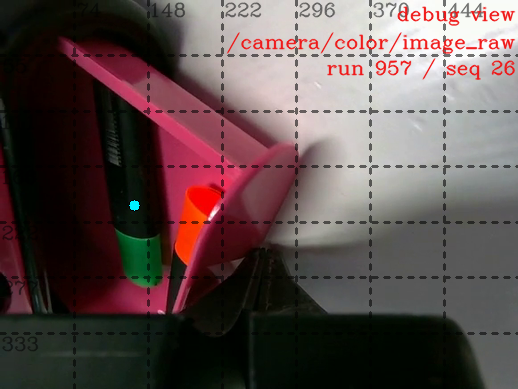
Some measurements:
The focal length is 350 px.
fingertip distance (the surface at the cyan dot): 0.064 meters
